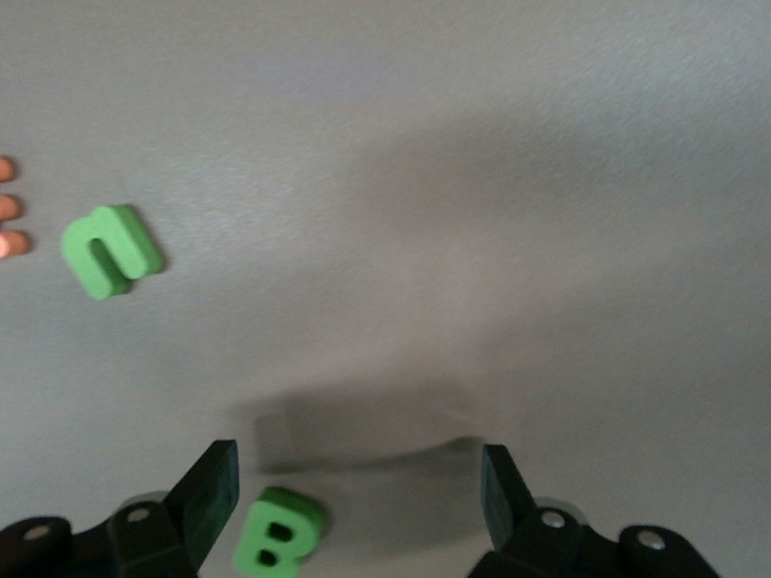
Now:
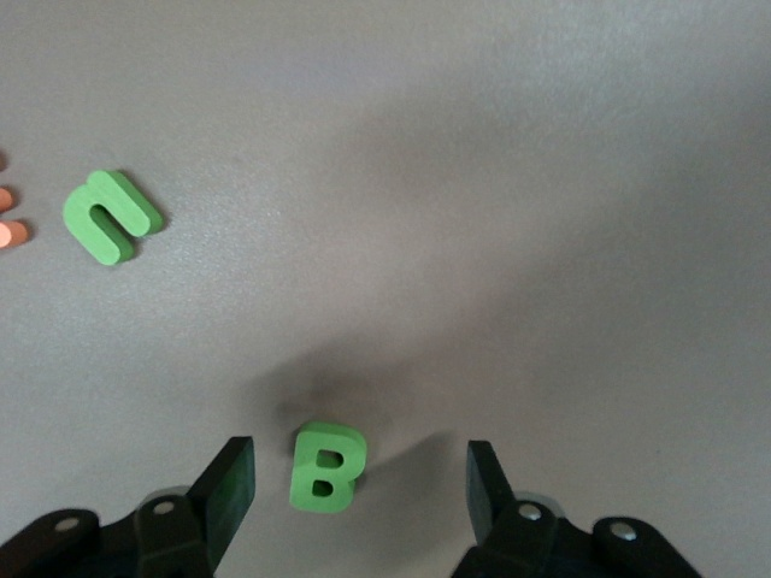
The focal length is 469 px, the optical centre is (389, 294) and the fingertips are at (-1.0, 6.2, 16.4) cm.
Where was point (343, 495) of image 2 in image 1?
[287, 570]
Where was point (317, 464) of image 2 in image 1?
[266, 534]
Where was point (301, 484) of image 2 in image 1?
[247, 550]
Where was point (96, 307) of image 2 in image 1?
[80, 336]
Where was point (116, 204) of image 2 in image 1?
[116, 242]
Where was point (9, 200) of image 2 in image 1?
[12, 210]
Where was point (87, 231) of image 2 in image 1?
[83, 262]
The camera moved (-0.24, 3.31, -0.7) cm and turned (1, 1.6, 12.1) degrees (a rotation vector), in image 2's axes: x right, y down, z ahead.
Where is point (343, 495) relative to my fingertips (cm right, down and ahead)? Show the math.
Match in image 1: (287, 570)
Lens distortion: small
Without the rotation = (287, 570) rotated by (-1, -1.6, -12.1) degrees = (334, 599)
Disparity in y = 599 − 495 = 104 px
Pixels from centre = 599 − 294 = 305 px
Depth = (focal length × move down − pixels from centre × move ahead) / disparity = (469 × 3.31 − 305 × (-0.7)) / 104 = (1552.39 − (-213.5)) / 104 = 1765.89 / 104 = 17.0 cm
Right of the camera = (x − centre x) × depth / focal length = (343 − 389) × 17.0 / 469 = -1.7 cm
Down from the camera = (y − centre y) × depth / focal length = (495 − 294) × 17.0 / 469 = 7.3 cm
Offset = (right, down, depth) − fingertips = (-1.7, 7.3, 17.0) − (-1.0, 6.2, 16.4) = (-0.7, 1.1, 0.6) cm
Between the fingers? maybe
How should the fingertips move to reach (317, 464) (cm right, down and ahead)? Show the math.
Match in image 1: (266, 534)
Lens distortion: small
Without the rotation = (266, 534) rotated by (-1, -1.6, -12.1) degrees = (306, 568)
Disparity in y = 568 − 464 = 104 px
Pixels from centre = 568 − 294 = 274 px
Depth = (focal length × move down − pixels from centre × move ahead) / disparity = (469 × 3.31 − 274 × (-0.7)) / 104 = (1552.39 − (-191.8)) / 104 = 1744.19 / 104 = 16.8 cm
Right of the camera = (x − centre x) × depth / focal length = (317 − 389) × 16.8 / 469 = -2.6 cm
Down from the camera = (y − centre y) × depth / focal length = (464 − 294) × 16.8 / 469 = 6.1 cm
Offset = (right, down, depth) − fingertips = (-2.6, 6.1, 16.8) − (-1.0, 6.2, 16.4) = (-1.6, -0.1, 0.4) cm
Between the fingers? yes
